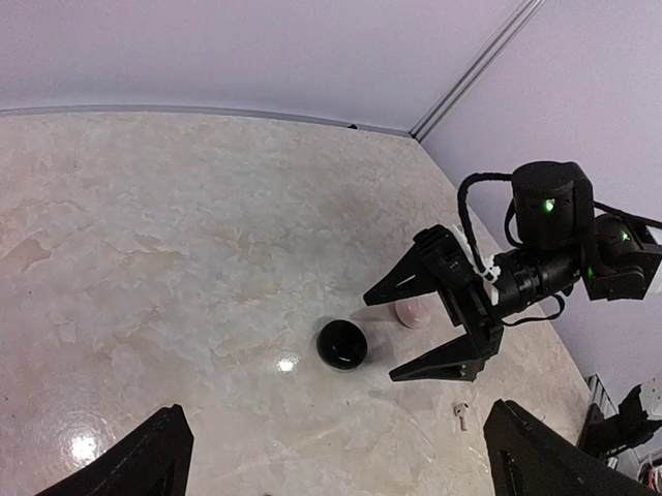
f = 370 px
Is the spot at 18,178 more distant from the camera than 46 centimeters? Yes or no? No.
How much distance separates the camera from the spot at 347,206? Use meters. 0.500 meters.
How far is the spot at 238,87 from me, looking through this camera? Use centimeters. 50.3 centimeters.
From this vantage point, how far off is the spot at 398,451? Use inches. 12.0 inches.
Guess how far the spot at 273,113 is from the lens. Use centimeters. 58.4 centimeters.
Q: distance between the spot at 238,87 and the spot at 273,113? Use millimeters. 93 millimeters.
